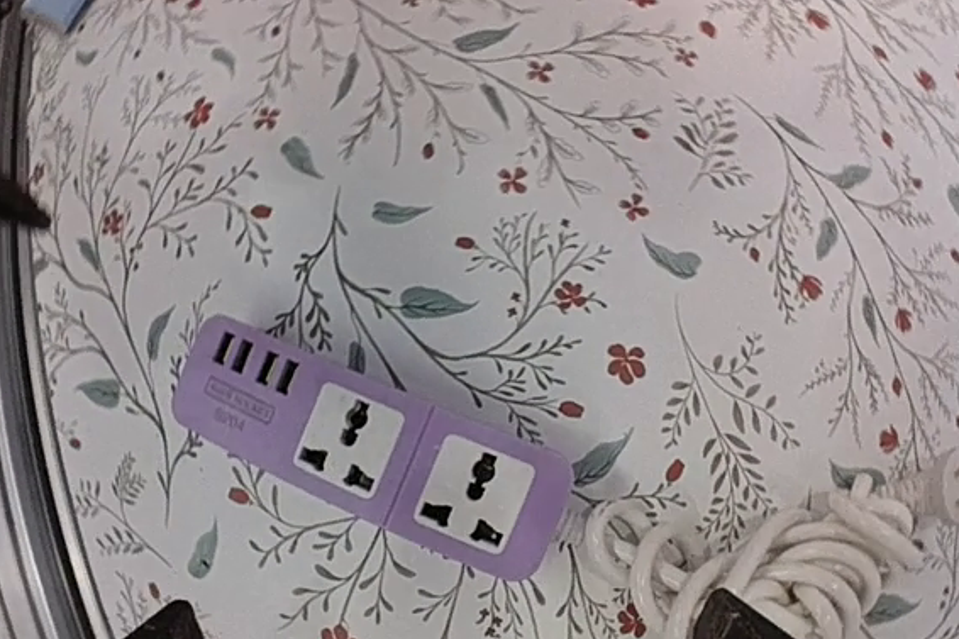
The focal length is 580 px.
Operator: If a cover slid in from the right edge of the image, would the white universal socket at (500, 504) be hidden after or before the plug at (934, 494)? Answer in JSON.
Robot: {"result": "after"}
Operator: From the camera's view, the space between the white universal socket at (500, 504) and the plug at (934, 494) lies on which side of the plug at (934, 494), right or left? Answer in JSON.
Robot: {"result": "left"}
